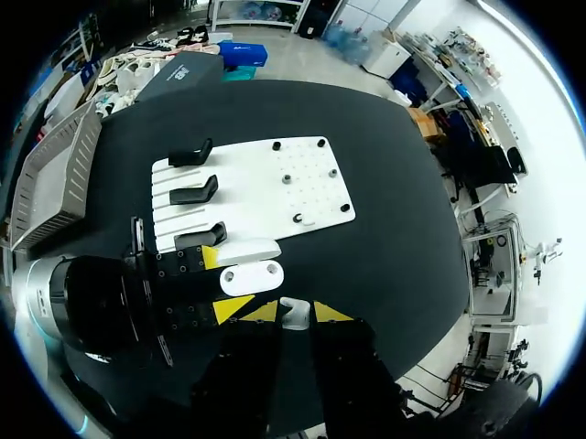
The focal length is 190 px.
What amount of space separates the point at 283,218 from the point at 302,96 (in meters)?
0.283

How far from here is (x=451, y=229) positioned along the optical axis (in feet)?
1.337

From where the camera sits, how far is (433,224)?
37.9 centimetres

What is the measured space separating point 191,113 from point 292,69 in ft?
5.928

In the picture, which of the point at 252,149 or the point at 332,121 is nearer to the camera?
the point at 252,149

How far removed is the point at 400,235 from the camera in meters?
0.336

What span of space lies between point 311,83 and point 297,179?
0.288 meters

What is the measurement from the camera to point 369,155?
35.5 cm

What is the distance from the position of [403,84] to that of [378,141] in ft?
8.410

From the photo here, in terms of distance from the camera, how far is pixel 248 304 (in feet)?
0.780

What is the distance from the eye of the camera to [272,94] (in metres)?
0.323

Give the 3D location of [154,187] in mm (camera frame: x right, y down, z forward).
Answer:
(-207, -62, 220)

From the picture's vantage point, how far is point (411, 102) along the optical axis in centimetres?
160.8

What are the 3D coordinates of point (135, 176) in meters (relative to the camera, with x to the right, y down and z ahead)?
(-0.259, -0.086, 0.219)

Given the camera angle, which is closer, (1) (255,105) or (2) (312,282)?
(2) (312,282)

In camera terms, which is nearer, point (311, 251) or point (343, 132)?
point (311, 251)

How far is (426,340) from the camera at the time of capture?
31.3cm

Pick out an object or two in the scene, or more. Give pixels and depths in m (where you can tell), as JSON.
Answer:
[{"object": "small white earbud", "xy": [295, 315]}, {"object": "white board", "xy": [275, 183], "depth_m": 0.274}]
